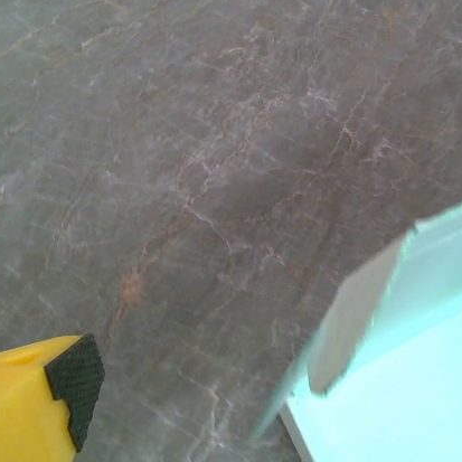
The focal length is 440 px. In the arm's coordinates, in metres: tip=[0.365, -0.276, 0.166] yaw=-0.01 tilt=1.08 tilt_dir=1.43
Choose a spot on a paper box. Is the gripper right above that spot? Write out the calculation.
Paper box: pixel (384, 386)
Where the gripper would land: (229, 438)
Error right in the picture ≈ 0.084 m
Error up in the picture ≈ 0.027 m
Picture right, in the arm's axes = (cos(yaw), sin(yaw)) = (cos(-0.01), sin(-0.01)) = (1.000, -0.010)
Picture up, in the arm's axes = (-sin(yaw), cos(yaw)) = (0.010, 1.000)
Move = error right × picture right + error up × picture up = 0.084 × (1.000, -0.010) + 0.027 × (0.010, 1.000) = (0.084, 0.026) m
Target = tip + move = (0.365, -0.276) + (0.084, 0.026) = (0.449, -0.250) m
Length of the move = √(0.084² + 0.026²) = 0.088 m
Lined up (within 0.02 m)? 0.088 ≥ 0.02, so no
